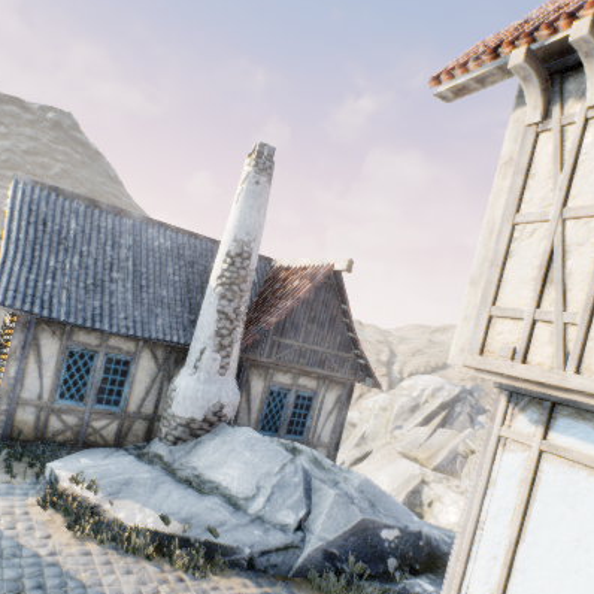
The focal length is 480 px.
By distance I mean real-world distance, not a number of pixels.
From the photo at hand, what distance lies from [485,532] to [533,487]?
0.70m

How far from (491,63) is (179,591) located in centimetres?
750

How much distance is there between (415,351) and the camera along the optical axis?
68165 mm

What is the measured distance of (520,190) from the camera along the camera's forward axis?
501 cm

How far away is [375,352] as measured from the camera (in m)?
63.9

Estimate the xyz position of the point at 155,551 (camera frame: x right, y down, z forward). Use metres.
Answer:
(-2.29, 4.10, 7.14)

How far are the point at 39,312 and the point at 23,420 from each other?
2.51m

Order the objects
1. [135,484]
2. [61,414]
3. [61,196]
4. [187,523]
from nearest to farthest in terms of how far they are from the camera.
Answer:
[187,523] → [135,484] → [61,414] → [61,196]

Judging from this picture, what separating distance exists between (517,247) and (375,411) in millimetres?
39691

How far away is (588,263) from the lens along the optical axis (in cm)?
432

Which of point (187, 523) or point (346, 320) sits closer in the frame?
point (187, 523)

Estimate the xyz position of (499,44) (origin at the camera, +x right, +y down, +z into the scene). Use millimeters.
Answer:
(1897, -2430, 5188)

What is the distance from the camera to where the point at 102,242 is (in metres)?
11.5

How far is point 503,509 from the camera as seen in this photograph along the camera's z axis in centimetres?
490

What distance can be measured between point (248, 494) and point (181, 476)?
1.64 m

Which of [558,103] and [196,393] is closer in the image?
[558,103]

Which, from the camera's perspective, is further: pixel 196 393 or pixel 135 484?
pixel 196 393

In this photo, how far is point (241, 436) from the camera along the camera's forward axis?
10.2m

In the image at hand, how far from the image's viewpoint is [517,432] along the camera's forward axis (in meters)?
4.99

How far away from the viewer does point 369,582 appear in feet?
26.1

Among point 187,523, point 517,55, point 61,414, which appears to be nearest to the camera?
point 517,55

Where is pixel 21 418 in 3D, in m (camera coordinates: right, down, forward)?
(-6.08, 2.69, 9.57)

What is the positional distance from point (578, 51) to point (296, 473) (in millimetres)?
7538
